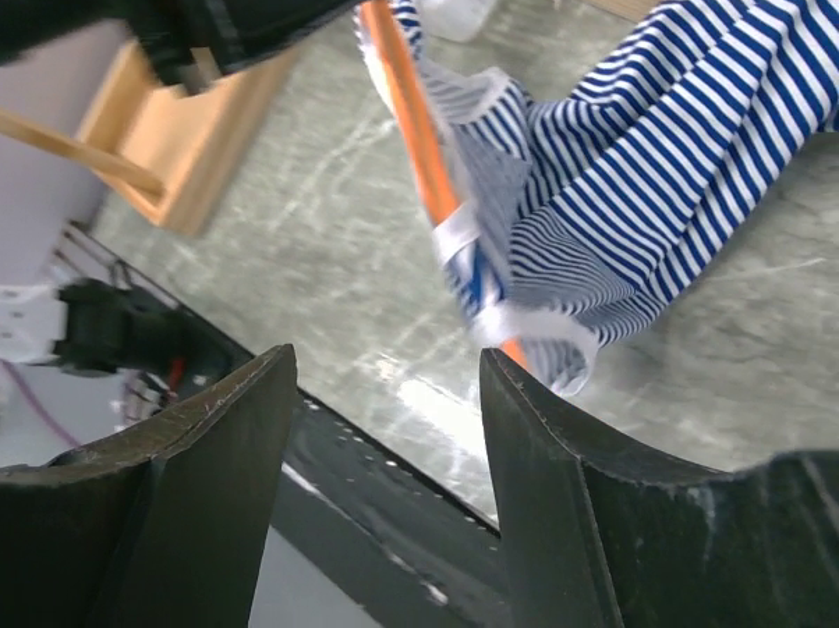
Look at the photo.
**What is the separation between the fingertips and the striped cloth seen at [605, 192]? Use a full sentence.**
The distance from the fingertips to the striped cloth is 10.5 inches.

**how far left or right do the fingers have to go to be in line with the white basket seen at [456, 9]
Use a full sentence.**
To line the gripper up with the white basket, it needs to move 1.7 inches right.

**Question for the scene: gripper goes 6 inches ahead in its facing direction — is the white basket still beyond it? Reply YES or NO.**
YES

